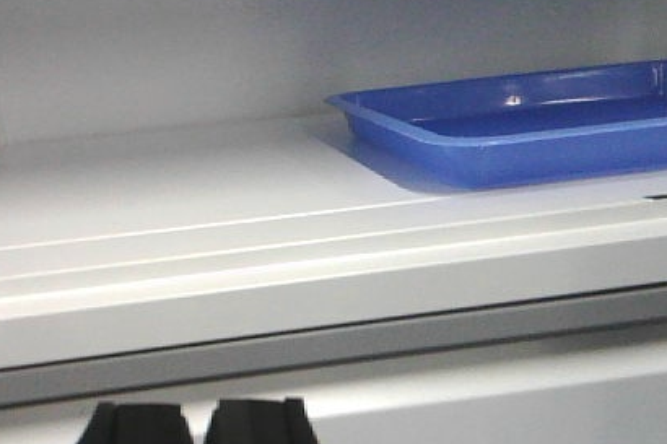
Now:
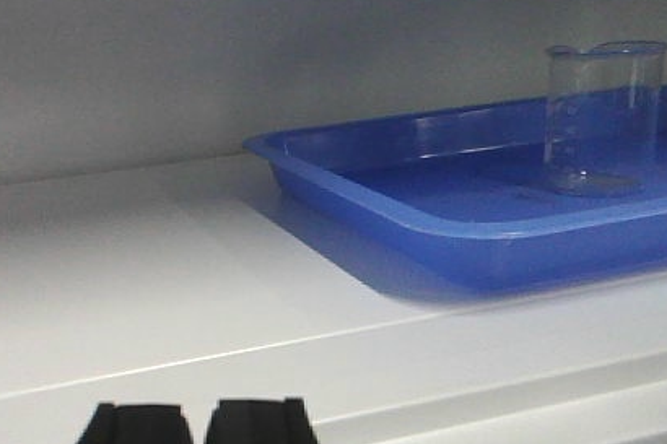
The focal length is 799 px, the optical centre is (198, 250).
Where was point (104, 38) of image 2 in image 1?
[225, 20]
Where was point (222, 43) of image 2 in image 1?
[318, 24]
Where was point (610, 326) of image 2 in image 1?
[549, 203]
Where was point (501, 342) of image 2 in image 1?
[473, 209]
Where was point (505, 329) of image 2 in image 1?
[479, 204]
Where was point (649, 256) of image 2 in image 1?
[595, 166]
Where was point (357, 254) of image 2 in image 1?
[397, 169]
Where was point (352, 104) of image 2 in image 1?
[425, 75]
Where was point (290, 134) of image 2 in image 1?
[365, 93]
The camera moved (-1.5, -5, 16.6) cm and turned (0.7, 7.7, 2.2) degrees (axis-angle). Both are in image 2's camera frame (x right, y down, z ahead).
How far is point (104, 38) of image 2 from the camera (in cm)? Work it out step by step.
Match in image 1: (225, 20)
Lens distortion: small
Corrected for the turn = (225, 20) rotated by (-0.7, -7.7, -2.2) degrees = (109, 31)
Parallax in y = 31 − 38 = -7 px, too small to triangulate
Depth by eye ≈ 58.0 cm
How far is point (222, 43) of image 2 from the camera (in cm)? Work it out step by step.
Match in image 1: (318, 24)
Lens distortion: small
Corrected for the turn = (318, 24) rotated by (-0.7, -7.7, -2.2) degrees = (201, 34)
Parallax in x = 201 − 222 = -21 px
Pixels from centre = 201 − 198 = 3 px
Depth = (focal length × move right − pixels from centre × move ahead) ÷ parallax = (799 × (-1.5) − 3 × 16.6) ÷ (-21) = (-1198.5 − 49.8) ÷ (-21) = -1248.3 ÷ (-21) = 59.4 cm
